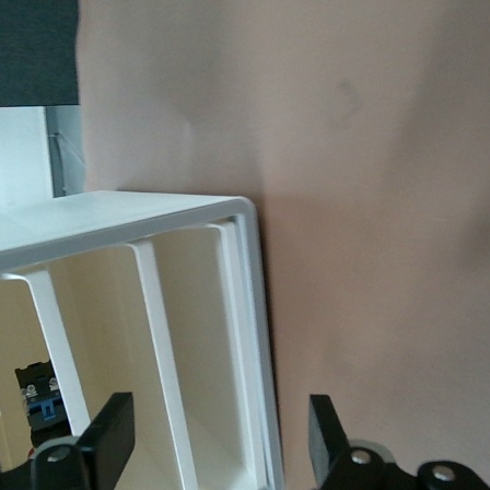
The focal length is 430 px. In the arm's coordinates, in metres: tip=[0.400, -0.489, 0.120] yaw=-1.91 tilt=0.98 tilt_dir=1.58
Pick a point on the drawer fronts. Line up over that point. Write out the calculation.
Drawer fronts: pixel (166, 361)
Where the gripper would land: (414, 327)
Offset right in the image ≈ -0.135 m
Offset up in the image ≈ -0.058 m
Image right, in the arm's axes = (cos(yaw), sin(yaw)) = (cos(-1.91), sin(-1.91)) = (-0.333, -0.943)
Image up, in the arm's axes = (-sin(yaw), cos(yaw)) = (0.943, -0.333)
Move = offset right * image right + offset up * image up = -0.135 * (-0.333, -0.943) + (-0.058) * (0.943, -0.333) = (-0.010, 0.147) m
New position = tip + move = (0.400, -0.489) + (-0.010, 0.147) = (0.390, -0.342) m
Distance to move = sqrt((-0.010)^2 + 0.147^2) = 0.147 m
Already lined up (within 0.02 m)? 0.147 >= 0.02, so no
